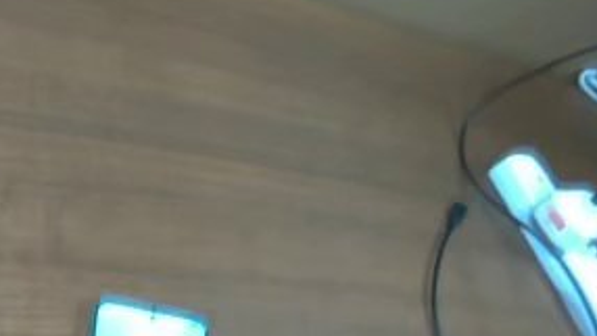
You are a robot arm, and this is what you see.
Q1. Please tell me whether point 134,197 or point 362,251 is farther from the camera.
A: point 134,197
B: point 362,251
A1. B: point 362,251

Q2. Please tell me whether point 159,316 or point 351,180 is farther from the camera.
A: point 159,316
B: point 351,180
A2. B: point 351,180

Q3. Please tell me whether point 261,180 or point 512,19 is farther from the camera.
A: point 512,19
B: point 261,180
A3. A: point 512,19

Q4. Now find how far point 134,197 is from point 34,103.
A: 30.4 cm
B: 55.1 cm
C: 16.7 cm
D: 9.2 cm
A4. D: 9.2 cm

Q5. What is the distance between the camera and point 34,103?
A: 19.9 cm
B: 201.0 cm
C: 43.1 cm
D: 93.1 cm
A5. C: 43.1 cm

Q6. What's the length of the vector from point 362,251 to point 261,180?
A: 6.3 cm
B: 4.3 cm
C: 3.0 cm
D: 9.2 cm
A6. D: 9.2 cm

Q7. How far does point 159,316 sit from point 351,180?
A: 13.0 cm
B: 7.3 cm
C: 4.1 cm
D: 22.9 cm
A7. D: 22.9 cm

